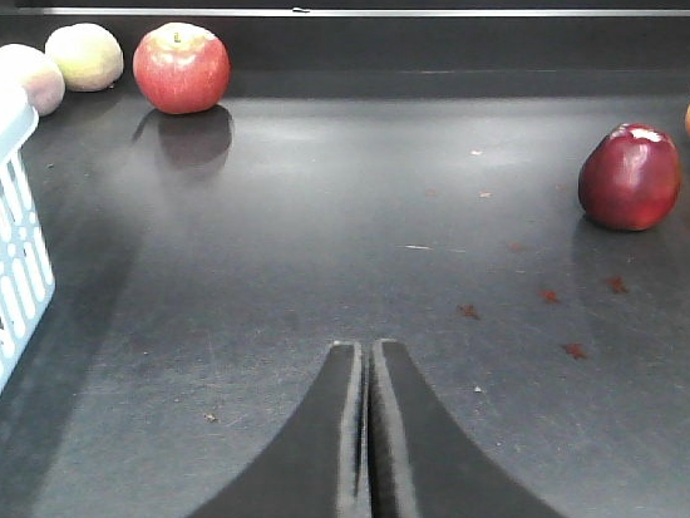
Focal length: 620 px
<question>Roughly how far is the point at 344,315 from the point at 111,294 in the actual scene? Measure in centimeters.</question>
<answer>17.6 cm</answer>
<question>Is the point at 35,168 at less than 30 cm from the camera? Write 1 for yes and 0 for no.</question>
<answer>0</answer>
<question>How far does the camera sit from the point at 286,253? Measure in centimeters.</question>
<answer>51.1 cm</answer>
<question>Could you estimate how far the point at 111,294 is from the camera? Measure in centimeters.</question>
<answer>47.5 cm</answer>
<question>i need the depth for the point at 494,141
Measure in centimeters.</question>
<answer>65.8 cm</answer>
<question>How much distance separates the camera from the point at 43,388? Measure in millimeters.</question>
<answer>406 mm</answer>
